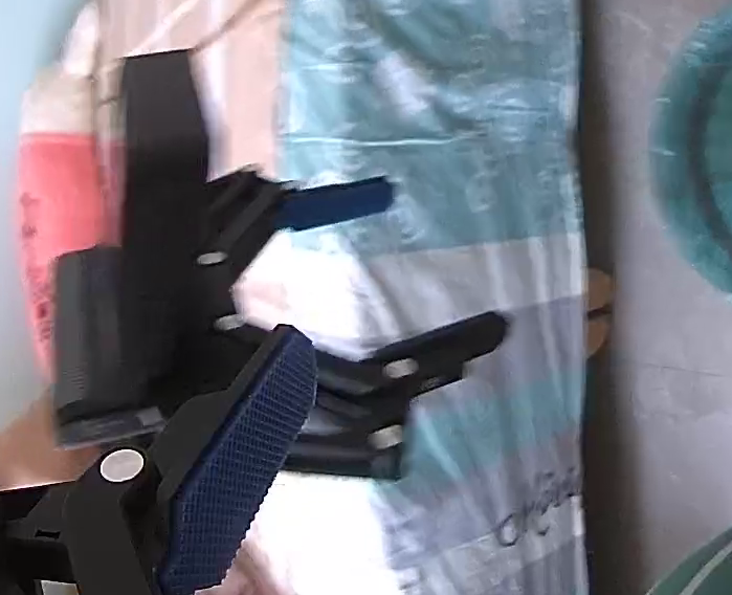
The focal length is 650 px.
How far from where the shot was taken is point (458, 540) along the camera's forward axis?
0.657 m

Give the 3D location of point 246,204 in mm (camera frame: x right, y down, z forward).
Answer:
(-52, -37, 271)

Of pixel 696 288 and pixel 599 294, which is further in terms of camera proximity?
pixel 599 294

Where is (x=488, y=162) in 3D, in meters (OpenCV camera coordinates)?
(0.122, -0.135, 0.623)

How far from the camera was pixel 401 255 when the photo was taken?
1.929 feet

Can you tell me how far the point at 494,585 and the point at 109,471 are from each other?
0.708 metres

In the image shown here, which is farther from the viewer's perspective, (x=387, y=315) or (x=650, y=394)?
(x=650, y=394)

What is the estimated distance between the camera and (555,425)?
2.372 feet

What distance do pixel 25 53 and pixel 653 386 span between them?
70.96 inches

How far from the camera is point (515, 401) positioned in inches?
26.73

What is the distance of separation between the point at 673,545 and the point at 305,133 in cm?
74.6

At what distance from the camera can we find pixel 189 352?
0.619ft

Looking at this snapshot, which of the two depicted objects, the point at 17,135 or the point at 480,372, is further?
the point at 17,135

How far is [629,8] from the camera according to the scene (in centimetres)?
70.3

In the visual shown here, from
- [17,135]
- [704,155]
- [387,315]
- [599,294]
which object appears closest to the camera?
[704,155]

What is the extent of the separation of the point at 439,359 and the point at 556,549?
2.127ft

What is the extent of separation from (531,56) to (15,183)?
1606 mm

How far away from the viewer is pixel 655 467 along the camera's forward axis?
0.813 m

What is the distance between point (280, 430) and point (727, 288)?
40.7cm

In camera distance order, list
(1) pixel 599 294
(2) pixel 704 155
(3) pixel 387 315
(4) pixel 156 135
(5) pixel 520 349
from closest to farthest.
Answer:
(4) pixel 156 135 < (2) pixel 704 155 < (3) pixel 387 315 < (5) pixel 520 349 < (1) pixel 599 294

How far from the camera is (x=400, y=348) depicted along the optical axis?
20.8 centimetres

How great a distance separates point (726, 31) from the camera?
1.235ft

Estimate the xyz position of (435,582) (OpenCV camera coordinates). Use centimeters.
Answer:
(5.5, 31.2, 64.8)
